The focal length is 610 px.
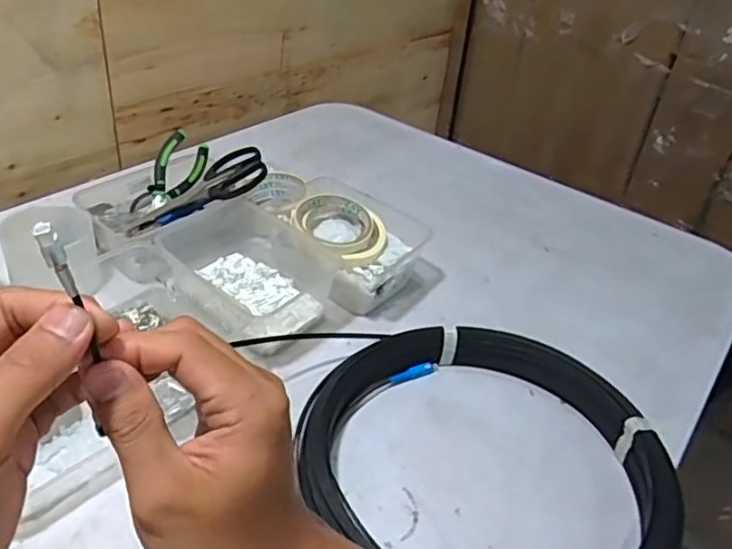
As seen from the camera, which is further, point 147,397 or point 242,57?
point 242,57

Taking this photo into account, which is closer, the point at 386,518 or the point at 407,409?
the point at 386,518

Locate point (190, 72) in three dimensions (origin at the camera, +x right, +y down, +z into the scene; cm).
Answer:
(-29.7, -34.2, 100.5)

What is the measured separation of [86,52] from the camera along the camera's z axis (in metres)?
0.852

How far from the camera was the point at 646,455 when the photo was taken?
1.570 ft

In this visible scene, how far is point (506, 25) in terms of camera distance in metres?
1.449

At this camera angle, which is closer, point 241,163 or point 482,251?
point 241,163

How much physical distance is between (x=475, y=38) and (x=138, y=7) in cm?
91.1

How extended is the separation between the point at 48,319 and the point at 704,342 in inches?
24.70

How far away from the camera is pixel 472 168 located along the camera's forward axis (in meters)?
0.930

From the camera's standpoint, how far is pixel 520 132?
152.9 centimetres

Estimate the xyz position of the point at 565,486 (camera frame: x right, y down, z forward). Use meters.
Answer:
(0.161, 0.170, 0.505)

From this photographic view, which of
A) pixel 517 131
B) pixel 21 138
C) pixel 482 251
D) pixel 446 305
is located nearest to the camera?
pixel 446 305

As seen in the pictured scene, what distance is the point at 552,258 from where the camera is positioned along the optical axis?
29.53 inches

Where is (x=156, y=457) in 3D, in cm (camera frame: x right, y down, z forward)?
(-8.4, 7.3, 24.9)

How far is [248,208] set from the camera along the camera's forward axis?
0.694 metres

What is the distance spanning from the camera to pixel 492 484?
1.637ft

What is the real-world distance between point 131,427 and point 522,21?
56.21 inches

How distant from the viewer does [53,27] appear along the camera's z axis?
0.798 m

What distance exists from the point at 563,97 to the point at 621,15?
21.3 cm

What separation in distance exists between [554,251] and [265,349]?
384mm

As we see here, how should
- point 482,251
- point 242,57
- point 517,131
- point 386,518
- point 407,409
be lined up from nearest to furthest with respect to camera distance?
point 386,518, point 407,409, point 482,251, point 242,57, point 517,131

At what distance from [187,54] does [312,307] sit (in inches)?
23.05
